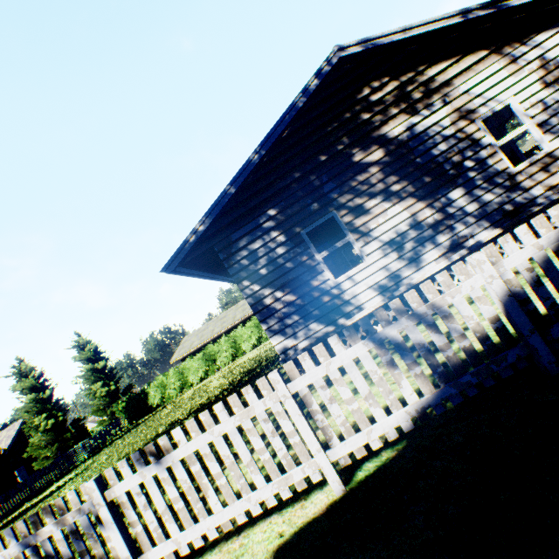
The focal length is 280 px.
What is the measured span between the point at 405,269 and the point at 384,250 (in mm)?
680

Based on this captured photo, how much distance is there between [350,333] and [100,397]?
37.3m

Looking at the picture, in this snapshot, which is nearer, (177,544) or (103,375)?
(177,544)

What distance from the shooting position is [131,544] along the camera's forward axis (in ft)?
10.4

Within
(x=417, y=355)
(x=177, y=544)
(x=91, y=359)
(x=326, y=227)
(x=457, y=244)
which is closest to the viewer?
(x=177, y=544)

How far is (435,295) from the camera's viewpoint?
2.97 metres

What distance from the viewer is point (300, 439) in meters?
3.05

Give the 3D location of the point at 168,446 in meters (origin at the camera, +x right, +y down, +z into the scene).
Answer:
(-1.28, 1.92, 3.20)

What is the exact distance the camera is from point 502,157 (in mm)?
6691

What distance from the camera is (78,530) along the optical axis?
3.27 meters

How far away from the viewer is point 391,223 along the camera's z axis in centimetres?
689

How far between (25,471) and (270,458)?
4814cm

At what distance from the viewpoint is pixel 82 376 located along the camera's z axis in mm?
31469

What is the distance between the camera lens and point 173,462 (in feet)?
10.3

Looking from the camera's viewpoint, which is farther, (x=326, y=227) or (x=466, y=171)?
(x=326, y=227)

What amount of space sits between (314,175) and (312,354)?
4519mm

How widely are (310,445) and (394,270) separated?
197 inches

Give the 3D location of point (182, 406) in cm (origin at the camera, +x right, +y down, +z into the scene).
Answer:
(-635, 828, 1822)

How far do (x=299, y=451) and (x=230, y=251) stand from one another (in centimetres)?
518

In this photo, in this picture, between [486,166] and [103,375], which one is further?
[103,375]

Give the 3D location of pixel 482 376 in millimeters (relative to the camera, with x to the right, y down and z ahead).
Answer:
(2068, 983, 2846)

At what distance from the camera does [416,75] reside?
7.02m

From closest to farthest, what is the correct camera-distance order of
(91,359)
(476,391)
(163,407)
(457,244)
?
(476,391) → (457,244) → (163,407) → (91,359)
